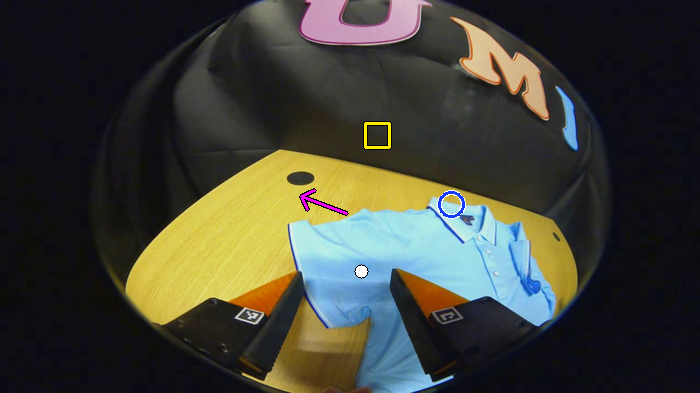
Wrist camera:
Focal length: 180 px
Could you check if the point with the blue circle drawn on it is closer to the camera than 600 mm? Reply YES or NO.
YES
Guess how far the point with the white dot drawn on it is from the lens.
It's 168 mm away.
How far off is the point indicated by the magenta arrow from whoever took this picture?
The point indicated by the magenta arrow sits about 278 mm away.
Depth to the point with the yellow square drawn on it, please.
Approximately 354 mm.
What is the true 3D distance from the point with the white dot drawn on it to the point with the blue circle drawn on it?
About 247 mm.
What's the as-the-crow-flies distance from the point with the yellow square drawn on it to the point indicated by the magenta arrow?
~221 mm
